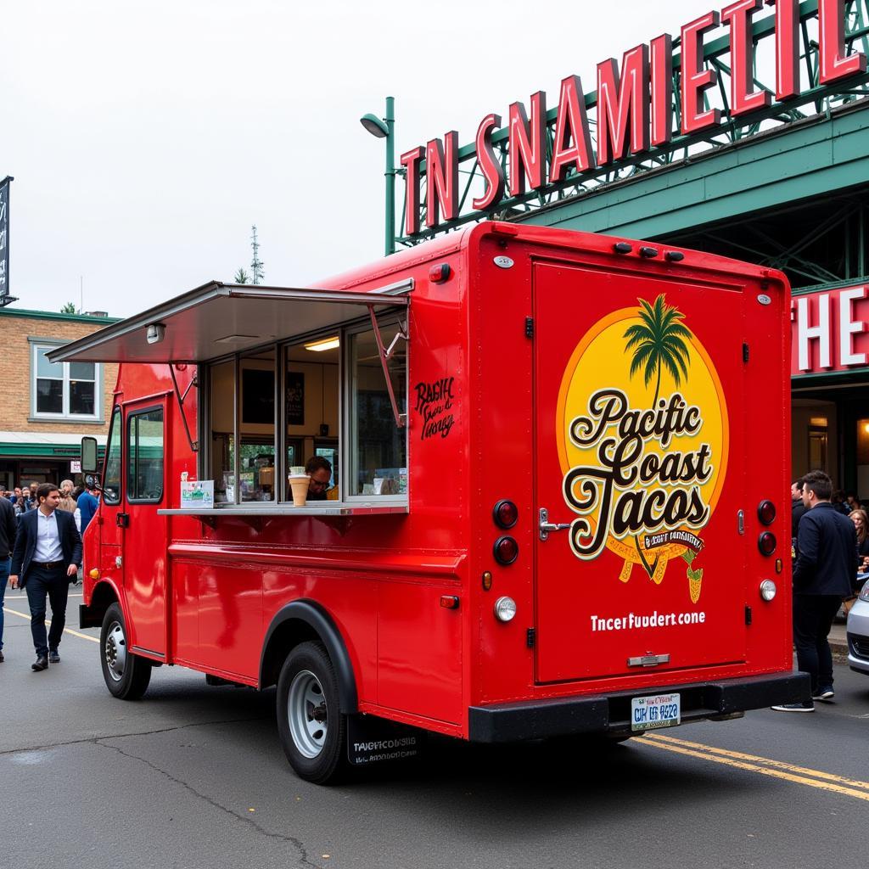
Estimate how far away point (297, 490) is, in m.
6.79
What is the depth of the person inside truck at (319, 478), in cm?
679.7
